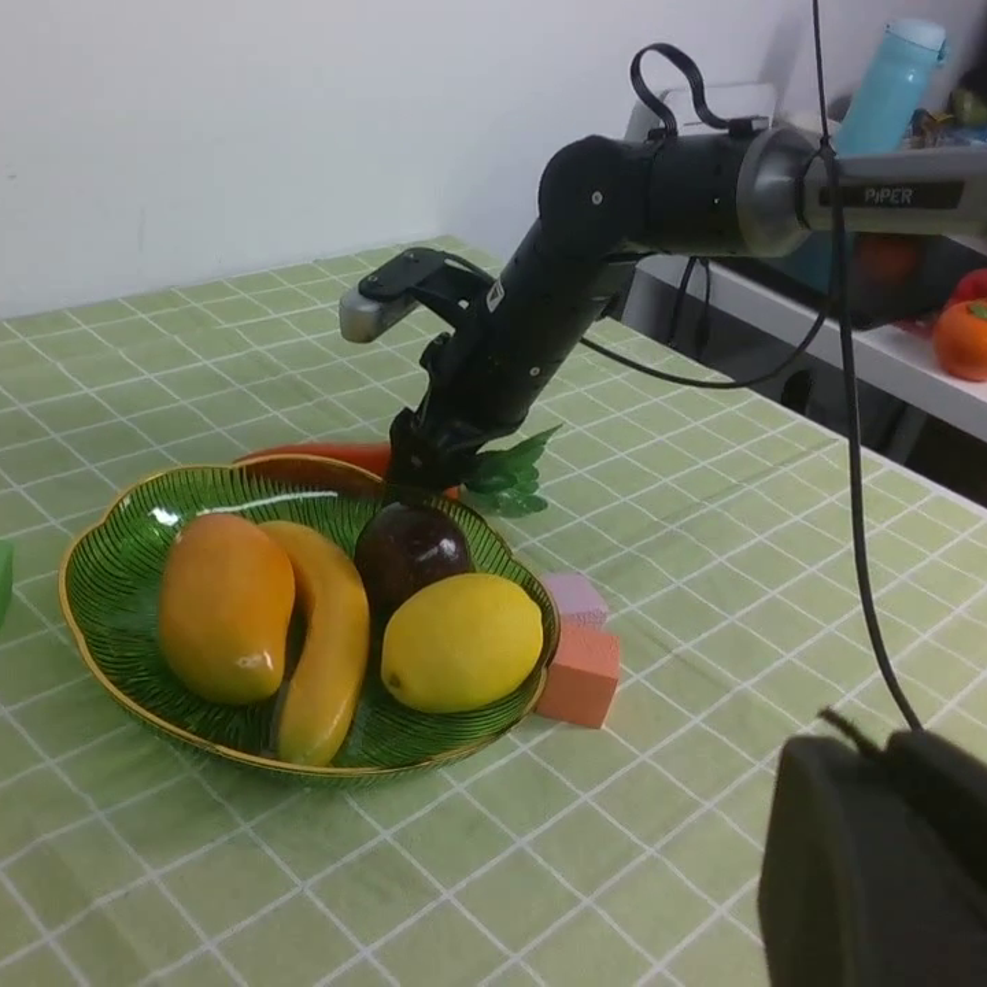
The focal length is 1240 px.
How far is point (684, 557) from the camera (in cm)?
78.5
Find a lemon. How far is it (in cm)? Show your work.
Location: (466, 628)
Opposite edges: (383, 643), (542, 643)
Span in pixels = 542 - 383 = 159 px
Actual span ≈ 7.6 cm
Depth = focal length * actual span / span in pixels = 1240 * 7.6 / 159 = 59.3 cm
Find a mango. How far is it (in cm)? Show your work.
Location: (229, 566)
Opposite edges: (160, 600), (289, 617)
Span in pixels = sqrt((289 - 160)^2 + (617 - 600)^2) = 130 px
Actual span ≈ 6.2 cm
Depth = focal length * actual span / span in pixels = 1240 * 6.2 / 130 = 59.1 cm
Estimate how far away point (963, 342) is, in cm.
107.3
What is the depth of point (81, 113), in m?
0.813
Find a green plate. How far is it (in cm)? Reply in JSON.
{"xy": [314, 491], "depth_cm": 71.3}
